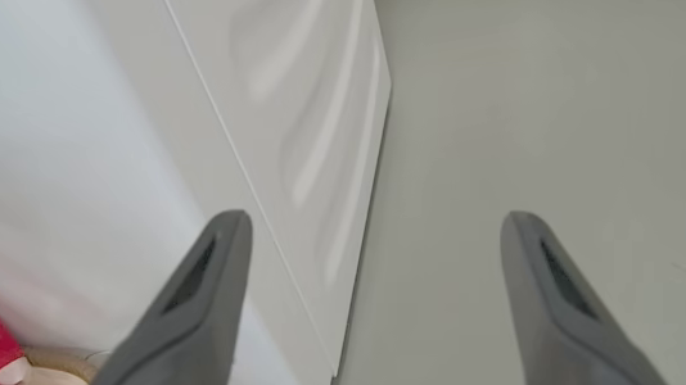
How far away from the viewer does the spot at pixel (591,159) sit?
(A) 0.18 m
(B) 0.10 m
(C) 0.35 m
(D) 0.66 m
D
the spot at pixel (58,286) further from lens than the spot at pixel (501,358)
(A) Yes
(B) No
B
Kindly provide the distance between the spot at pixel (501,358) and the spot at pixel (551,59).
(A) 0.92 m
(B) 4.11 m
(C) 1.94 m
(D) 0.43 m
D
